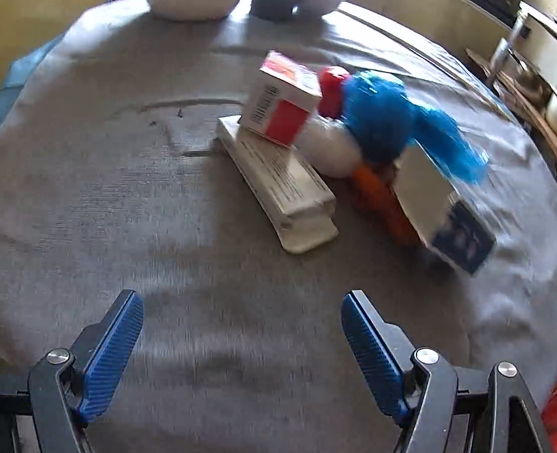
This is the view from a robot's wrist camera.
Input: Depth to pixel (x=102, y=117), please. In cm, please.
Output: 23.0 cm
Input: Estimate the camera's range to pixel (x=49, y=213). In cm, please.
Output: 17.3 cm
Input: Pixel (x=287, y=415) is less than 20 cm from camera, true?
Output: yep
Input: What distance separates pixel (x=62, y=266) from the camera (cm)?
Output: 15.9 cm
